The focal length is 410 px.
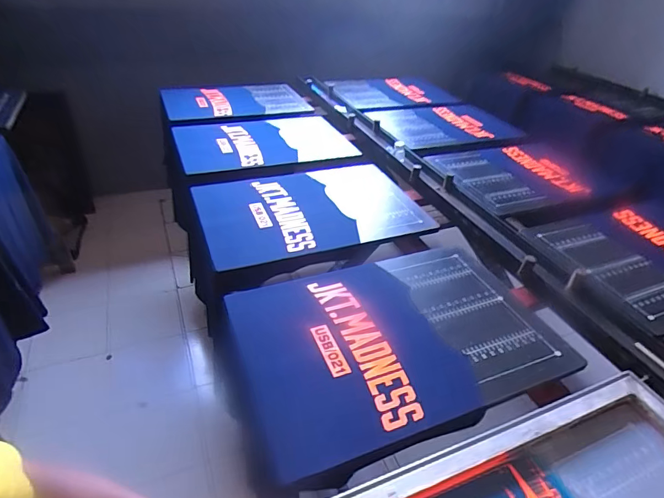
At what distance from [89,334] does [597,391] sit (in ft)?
5.541

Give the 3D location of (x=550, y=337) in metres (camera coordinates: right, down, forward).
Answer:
(0.424, 0.172, 0.805)

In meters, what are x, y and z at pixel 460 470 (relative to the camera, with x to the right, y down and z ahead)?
(0.179, 0.308, 0.577)

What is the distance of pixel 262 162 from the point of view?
1297mm

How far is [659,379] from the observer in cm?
74.6

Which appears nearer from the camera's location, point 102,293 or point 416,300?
point 416,300

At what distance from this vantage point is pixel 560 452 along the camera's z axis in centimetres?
62.6

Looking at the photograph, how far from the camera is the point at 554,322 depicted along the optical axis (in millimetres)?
866

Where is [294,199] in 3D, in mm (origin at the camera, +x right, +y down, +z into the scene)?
(-103, -137, 1134)

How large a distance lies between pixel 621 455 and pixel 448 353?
29.0 cm

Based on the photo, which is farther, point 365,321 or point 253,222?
point 253,222

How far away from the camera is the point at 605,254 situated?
1036 mm

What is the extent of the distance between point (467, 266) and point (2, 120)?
148.0 cm

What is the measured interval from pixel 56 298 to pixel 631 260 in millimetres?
1996

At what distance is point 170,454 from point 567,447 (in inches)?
50.22

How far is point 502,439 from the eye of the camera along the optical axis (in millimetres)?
607

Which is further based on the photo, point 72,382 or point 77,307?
point 77,307

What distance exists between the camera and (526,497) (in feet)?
1.880

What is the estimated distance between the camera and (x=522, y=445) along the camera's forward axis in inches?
24.43

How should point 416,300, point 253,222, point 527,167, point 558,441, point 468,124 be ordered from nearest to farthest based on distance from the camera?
1. point 558,441
2. point 416,300
3. point 253,222
4. point 527,167
5. point 468,124

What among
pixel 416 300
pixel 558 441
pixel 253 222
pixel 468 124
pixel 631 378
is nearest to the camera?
pixel 558 441

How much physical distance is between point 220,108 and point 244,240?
0.803 metres

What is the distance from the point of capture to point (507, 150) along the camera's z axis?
1484mm
